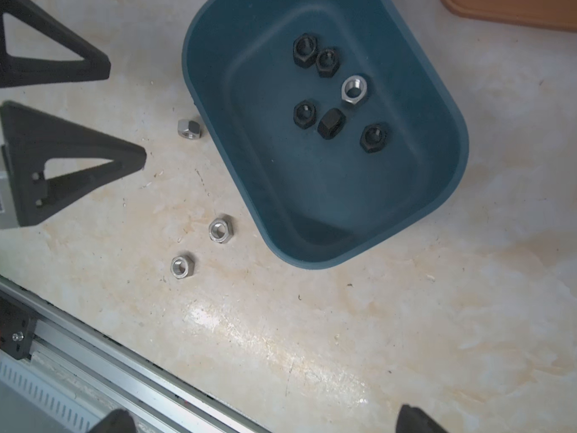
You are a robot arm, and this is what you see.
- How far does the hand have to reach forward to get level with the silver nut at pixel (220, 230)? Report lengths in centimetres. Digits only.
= 23.5
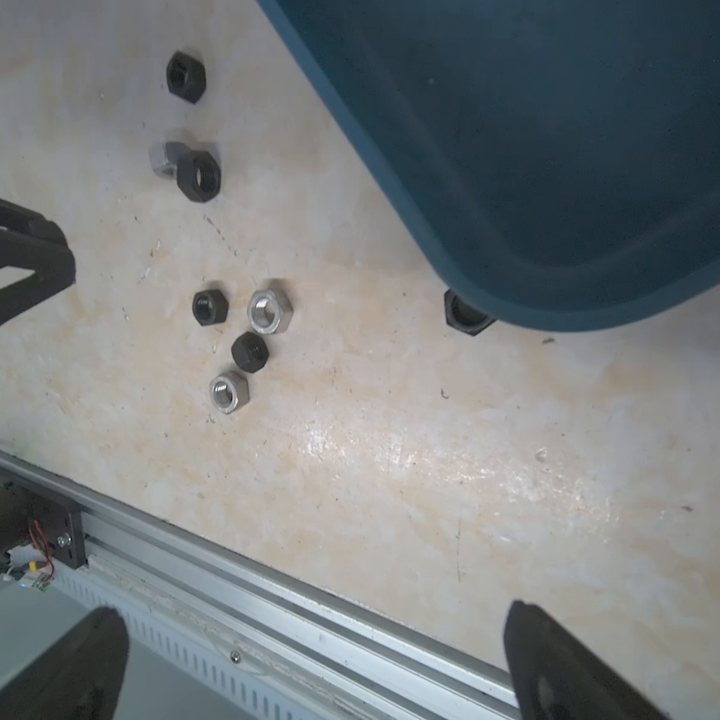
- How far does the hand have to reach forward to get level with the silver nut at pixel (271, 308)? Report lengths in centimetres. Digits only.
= 17.5
